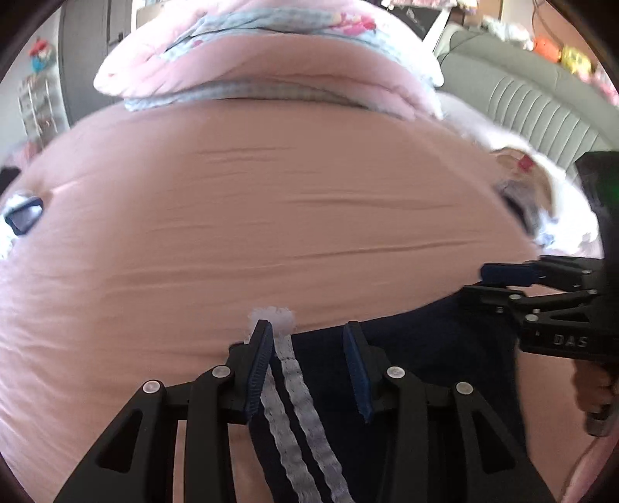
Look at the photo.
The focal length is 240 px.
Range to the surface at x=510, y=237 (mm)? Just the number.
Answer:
221
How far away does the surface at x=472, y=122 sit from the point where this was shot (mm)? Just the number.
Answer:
498
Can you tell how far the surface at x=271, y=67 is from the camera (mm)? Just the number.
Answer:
373
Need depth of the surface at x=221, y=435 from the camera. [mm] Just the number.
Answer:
51
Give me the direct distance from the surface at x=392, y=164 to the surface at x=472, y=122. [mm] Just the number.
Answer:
535
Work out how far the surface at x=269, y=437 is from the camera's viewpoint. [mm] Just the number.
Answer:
97
